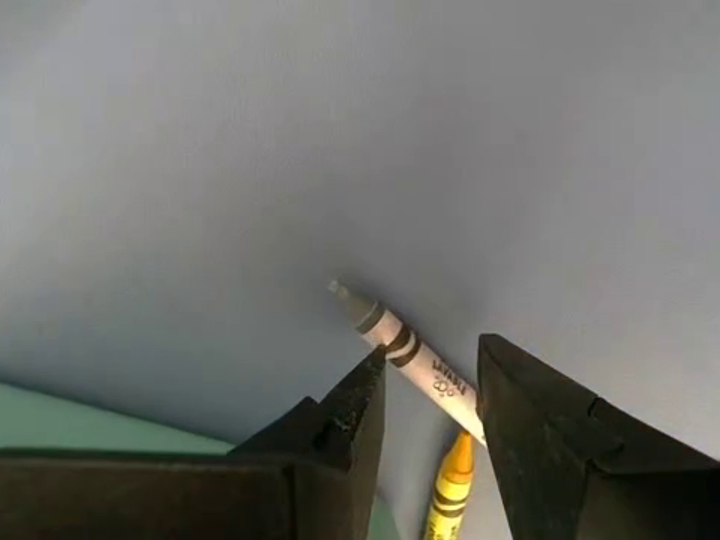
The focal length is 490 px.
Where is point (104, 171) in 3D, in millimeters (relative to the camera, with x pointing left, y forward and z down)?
(53, 102, -20)

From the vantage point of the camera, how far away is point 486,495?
0.426 feet

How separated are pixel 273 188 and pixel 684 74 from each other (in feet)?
0.269

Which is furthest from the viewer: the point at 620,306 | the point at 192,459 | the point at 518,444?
the point at 620,306

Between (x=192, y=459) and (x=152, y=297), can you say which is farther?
(x=152, y=297)

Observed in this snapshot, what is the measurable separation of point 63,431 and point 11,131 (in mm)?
66

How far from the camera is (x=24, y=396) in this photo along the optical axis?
0.119 metres

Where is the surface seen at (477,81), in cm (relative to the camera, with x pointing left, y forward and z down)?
(-2.2, 9.1, -3.6)

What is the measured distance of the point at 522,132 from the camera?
94 mm

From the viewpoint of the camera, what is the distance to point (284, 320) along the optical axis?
0.113 metres

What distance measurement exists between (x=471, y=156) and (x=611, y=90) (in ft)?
0.093

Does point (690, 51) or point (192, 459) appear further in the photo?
point (690, 51)

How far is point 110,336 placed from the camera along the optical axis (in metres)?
0.117

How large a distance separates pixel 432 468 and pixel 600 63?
102mm

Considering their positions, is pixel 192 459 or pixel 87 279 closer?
pixel 192 459

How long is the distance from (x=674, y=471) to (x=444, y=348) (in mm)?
70

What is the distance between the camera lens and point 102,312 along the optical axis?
0.115 m

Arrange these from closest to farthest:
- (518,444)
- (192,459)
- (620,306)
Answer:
(192,459) < (518,444) < (620,306)

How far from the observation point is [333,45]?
9.0cm

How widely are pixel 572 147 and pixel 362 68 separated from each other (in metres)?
0.044

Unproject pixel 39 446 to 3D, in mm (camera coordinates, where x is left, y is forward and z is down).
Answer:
(69, 106, 38)

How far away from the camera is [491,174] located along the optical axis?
0.098 meters

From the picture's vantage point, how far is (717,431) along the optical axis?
0.118m
